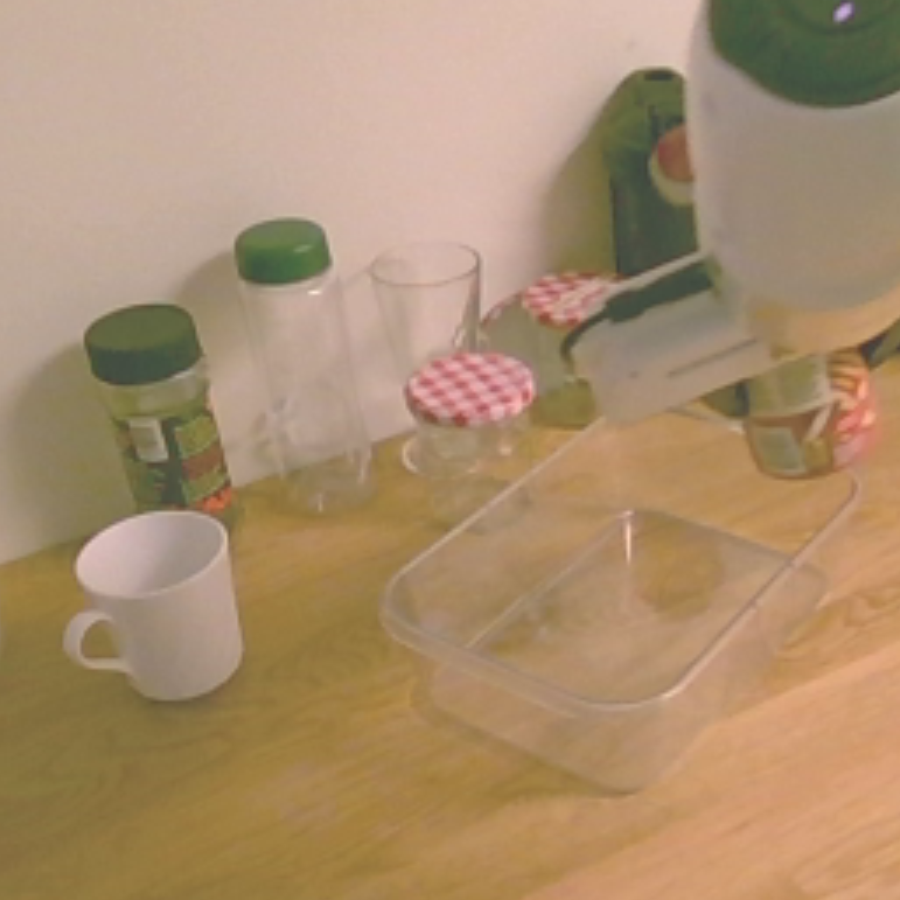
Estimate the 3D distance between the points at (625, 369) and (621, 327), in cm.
1.7
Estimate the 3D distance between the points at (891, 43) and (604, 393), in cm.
23.2
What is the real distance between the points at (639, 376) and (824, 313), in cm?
9.5
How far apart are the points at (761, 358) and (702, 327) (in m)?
0.06
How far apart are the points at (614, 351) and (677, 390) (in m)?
0.06
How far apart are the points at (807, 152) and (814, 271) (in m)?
0.08
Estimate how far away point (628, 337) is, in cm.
53.7
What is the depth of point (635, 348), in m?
0.54
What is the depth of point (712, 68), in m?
0.38
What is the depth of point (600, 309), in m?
0.52
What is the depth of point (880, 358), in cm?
67.7
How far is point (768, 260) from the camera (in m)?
0.46
